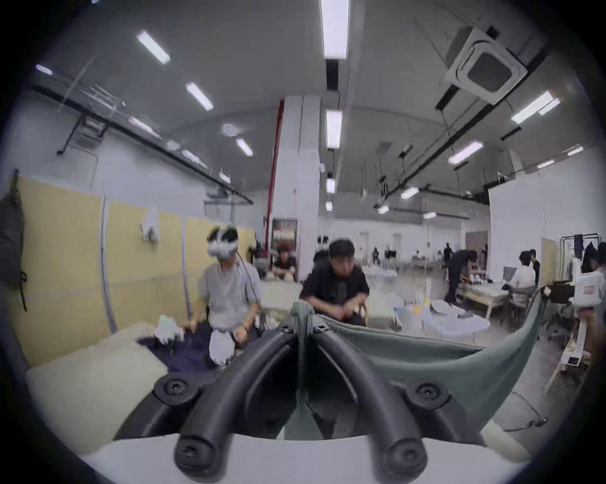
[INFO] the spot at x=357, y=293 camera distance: 151.5 cm
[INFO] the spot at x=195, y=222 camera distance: 194.0 cm
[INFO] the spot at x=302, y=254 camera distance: 402.8 cm
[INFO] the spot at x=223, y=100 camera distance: 380.6 cm
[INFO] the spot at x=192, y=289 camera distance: 183.3 cm
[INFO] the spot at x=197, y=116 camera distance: 430.1 cm
